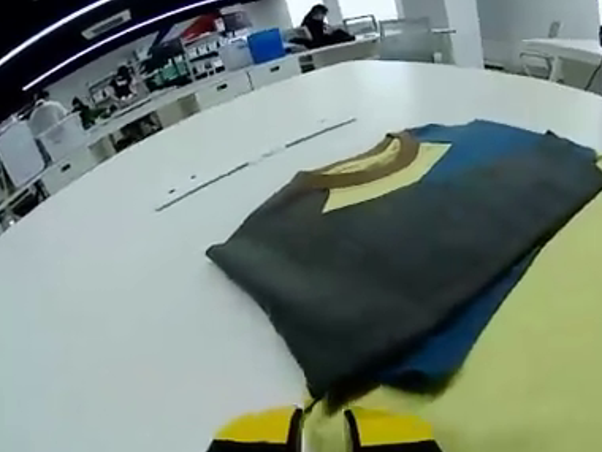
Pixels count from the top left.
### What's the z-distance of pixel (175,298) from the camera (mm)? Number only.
222

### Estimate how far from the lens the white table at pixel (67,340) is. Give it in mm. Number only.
217

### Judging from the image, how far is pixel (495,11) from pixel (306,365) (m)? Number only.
5.456

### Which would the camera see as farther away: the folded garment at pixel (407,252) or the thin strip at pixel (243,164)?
thin strip

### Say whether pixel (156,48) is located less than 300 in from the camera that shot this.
Yes.

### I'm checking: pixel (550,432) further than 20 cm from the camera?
No.

